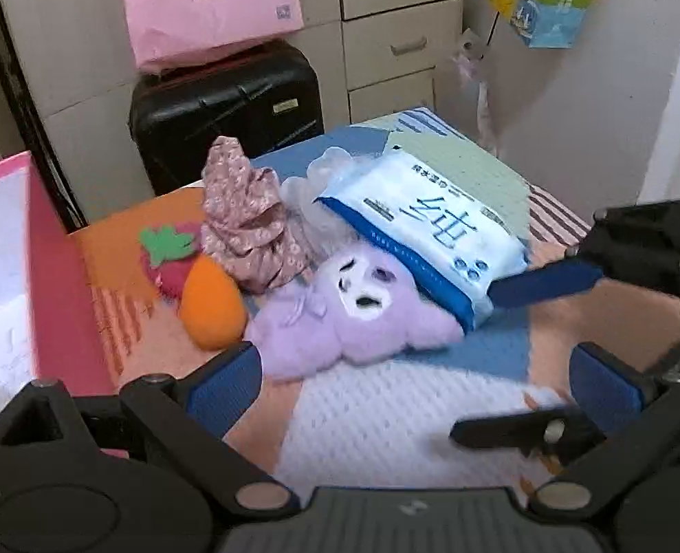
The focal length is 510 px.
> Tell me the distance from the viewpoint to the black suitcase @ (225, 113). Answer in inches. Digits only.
33.8
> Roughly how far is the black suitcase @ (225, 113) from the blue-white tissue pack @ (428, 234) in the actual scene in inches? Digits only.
26.1
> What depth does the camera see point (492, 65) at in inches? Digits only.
46.4
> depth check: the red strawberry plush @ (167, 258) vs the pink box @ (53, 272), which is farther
red strawberry plush
